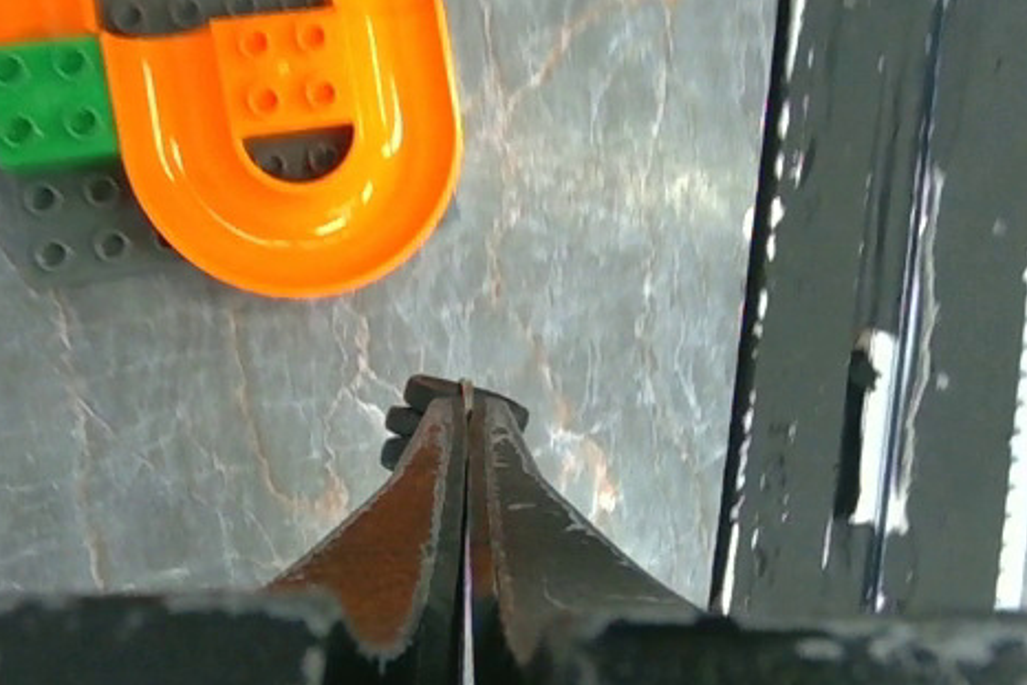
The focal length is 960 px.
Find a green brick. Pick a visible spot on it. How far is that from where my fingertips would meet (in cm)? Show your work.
Where the fingertips would meet: at (467, 420), depth ~ 14.9 cm
Green brick: at (51, 102), depth ~ 25.0 cm
Ahead = object depth - fingertip depth = 25.0 - 14.9 = 10.1 cm
Right of the fingertips ~ -11.1 cm
Down from the fingertips ~ -7.1 cm
Straight-line distance = sqrt(ahead**2 + right**2 + down**2) = sqrt(10.1**2 + (-11.1)**2 + (-7.1)**2) = 16.6 cm
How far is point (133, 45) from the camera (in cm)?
26.0
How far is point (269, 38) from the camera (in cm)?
26.0
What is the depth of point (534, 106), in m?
0.32
